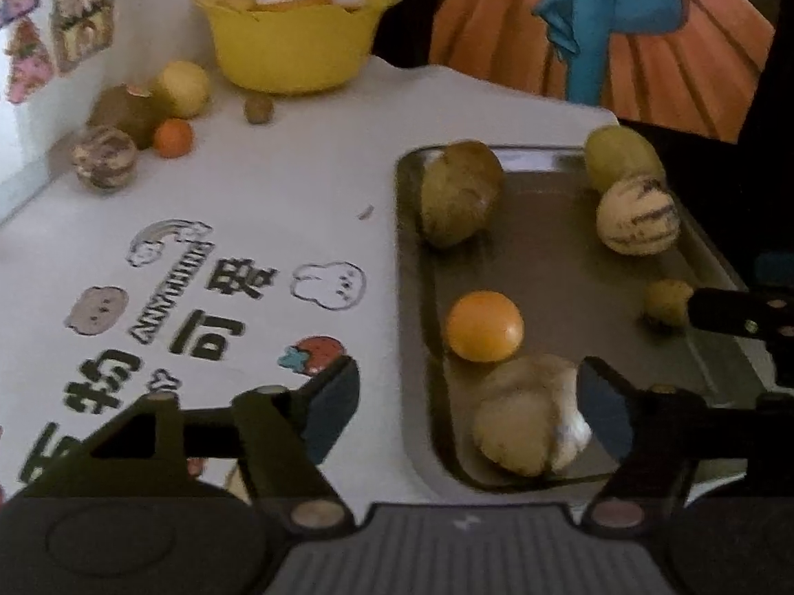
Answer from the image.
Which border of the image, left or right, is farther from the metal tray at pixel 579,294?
left

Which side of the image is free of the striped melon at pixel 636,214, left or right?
left

